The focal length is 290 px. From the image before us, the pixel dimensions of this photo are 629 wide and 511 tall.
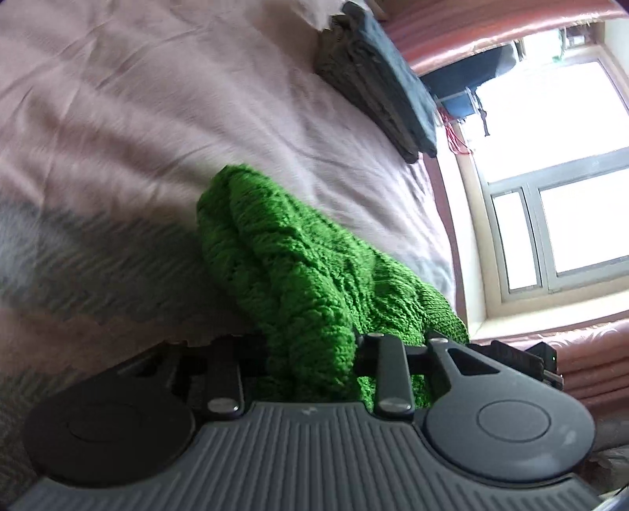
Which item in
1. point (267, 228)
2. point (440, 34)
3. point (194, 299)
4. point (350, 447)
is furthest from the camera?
point (440, 34)

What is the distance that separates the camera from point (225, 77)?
0.837 feet

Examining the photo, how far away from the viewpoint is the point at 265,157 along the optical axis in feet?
0.894

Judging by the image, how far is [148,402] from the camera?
0.181 feet

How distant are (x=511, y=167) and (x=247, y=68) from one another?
2013 mm

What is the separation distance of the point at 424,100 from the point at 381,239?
1.371 feet

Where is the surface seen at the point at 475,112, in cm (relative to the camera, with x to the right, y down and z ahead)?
(102.7, -86.2, 146.4)

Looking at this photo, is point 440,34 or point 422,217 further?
point 440,34

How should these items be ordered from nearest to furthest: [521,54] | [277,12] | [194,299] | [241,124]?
[194,299], [241,124], [277,12], [521,54]

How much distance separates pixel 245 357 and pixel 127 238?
123 millimetres

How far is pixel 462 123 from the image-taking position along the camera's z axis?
1.669m

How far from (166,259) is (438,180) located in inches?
51.33

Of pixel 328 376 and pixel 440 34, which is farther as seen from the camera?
pixel 440 34

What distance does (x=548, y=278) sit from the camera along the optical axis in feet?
4.592

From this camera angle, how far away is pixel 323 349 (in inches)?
3.70

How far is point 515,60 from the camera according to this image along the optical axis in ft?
3.805

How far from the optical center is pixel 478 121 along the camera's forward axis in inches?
61.64

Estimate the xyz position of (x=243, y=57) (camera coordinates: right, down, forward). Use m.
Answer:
(-0.077, -0.226, 0.283)

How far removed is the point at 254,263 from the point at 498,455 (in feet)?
0.360

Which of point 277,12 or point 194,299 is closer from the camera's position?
point 194,299

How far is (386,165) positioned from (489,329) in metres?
1.294

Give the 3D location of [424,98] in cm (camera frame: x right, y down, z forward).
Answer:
(26.8, -36.0, 58.7)

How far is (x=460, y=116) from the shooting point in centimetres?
156.6
